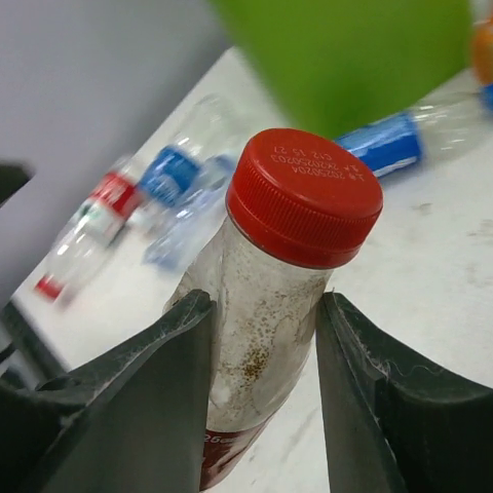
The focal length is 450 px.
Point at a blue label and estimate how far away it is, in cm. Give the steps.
Pixel: (384, 143)
Edges: (372, 124), (390, 172)
Size in the image = √((390 - 372)² + (172 - 124)²) = 51 px
Physical size ≈ 5.1 cm
Depth = focal length × physical size / size in the image = 450 × 5.1 / 51 = 45.0 cm
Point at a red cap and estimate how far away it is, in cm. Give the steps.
Pixel: (305, 194)
Edges: (238, 166), (368, 231)
Size in the image = √((368 - 238)² + (231 - 166)²) = 145 px
Physical size ≈ 3.6 cm
Depth = focal length × physical size / size in the image = 450 × 3.6 / 145 = 11.2 cm
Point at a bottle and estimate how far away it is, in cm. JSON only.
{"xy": [429, 133], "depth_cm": 46.2}
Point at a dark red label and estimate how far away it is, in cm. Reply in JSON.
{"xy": [115, 192], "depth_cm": 61.9}
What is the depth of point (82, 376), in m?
0.08
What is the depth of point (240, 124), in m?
0.66
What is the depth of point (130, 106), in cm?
77.6
